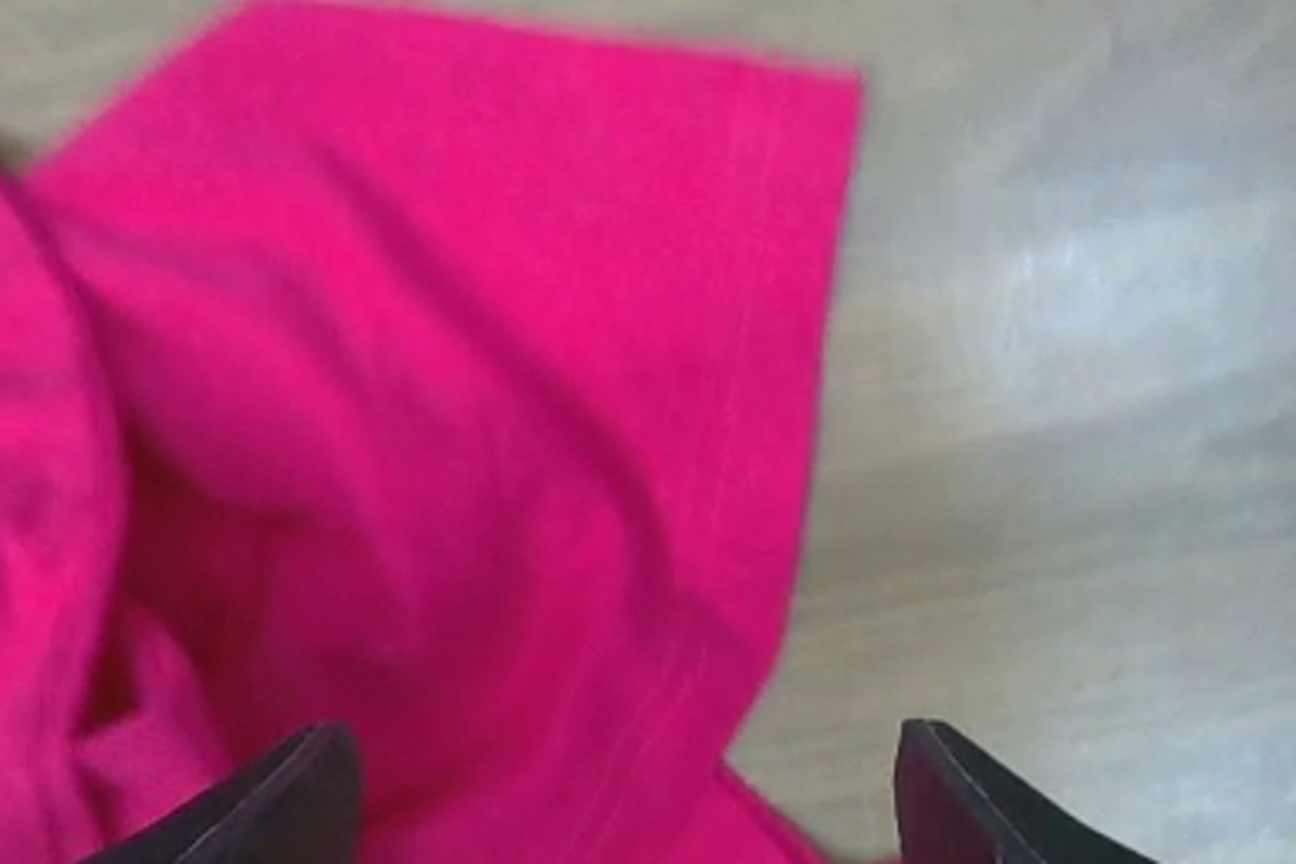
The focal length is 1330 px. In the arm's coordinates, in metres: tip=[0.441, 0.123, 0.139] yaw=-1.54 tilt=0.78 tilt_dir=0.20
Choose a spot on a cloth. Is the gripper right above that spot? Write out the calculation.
Cloth: at (369, 386)
Going straight down, the gripper lands at: (744, 619)
Gap right in the image ~ -0.066 m
Gap up in the image ~ 0.046 m
Image right, in the arm's axes = (cos(yaw), sin(yaw)) = (cos(-1.54), sin(-1.54)) = (0.031, -1.000)
Image up, in the arm's axes = (-sin(yaw), cos(yaw)) = (1.000, 0.031)
Move = gap right * image right + gap up * image up = -0.066 * (0.031, -1.000) + 0.046 * (1.000, 0.031) = (0.044, 0.067) m
New position = tip + move = (0.441, 0.123) + (0.044, 0.067) = (0.485, 0.190) m
Distance to move = sqrt(0.044**2 + 0.067**2) = 0.080 m
Lined up (within 0.02 m)? 0.080 >= 0.02, so no
